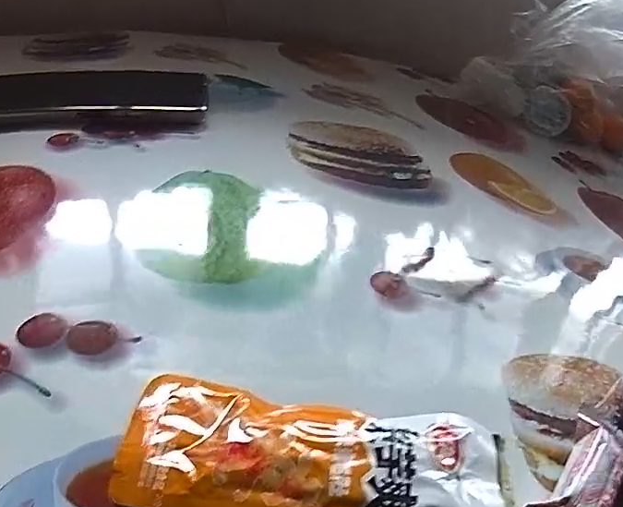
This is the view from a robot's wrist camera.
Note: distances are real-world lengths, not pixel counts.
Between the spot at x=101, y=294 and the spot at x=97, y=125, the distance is 0.157 m.
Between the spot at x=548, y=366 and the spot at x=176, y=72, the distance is 0.310 m.
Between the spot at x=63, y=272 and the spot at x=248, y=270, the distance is 0.080 m.
